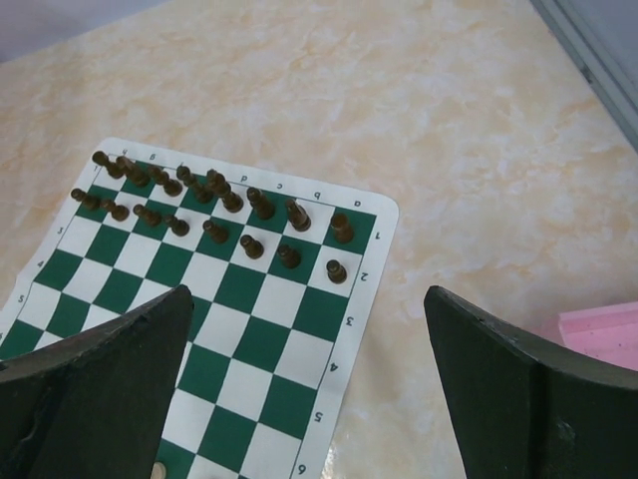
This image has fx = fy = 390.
Q1. So how far away from us is point [152, 268] in this picture?
(A) 7.8 cm
(B) 13.0 cm
(C) 35.7 cm
(D) 21.5 cm
A1. C

Q2. Does point [603, 275] sit beyond the 50 cm mark from the camera?
(A) No
(B) Yes
A2. A

Q3. Find the distance between point [58, 245] and the camera.
(A) 38.8 cm
(B) 79.3 cm
(C) 162.4 cm
A3. A

Q4. Which is farther from the spot the photo was taken from, point [229, 90] or point [418, 233]?
(A) point [418, 233]
(B) point [229, 90]
A4. B

Q5. Point [550, 262] is how far from the camera?
(A) 29.4 cm
(B) 46.1 cm
A5. A

